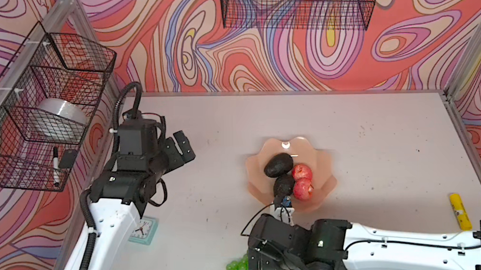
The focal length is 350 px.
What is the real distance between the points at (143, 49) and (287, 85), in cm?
50.0
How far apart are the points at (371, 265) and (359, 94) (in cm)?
84.1
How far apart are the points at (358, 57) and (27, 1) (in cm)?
94.2
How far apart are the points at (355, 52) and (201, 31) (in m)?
0.51
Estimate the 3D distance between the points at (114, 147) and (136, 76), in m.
0.69
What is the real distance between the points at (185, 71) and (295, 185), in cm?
56.6
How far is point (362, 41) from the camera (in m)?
1.13
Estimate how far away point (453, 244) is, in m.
0.46
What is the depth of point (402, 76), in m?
1.25
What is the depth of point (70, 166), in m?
0.74
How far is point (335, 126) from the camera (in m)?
1.16
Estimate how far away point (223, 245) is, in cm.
89.5
